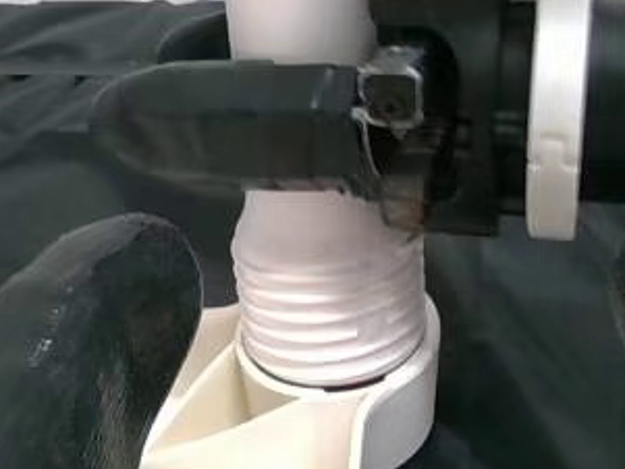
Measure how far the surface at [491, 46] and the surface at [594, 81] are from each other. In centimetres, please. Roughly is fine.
Roughly 2 centimetres
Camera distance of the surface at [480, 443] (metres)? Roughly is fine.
Roughly 0.21 metres
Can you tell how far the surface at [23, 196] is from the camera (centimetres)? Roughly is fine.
Roughly 34 centimetres
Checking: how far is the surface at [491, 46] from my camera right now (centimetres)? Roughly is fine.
Roughly 17 centimetres
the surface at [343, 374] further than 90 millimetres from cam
Yes
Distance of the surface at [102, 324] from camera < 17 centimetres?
Yes
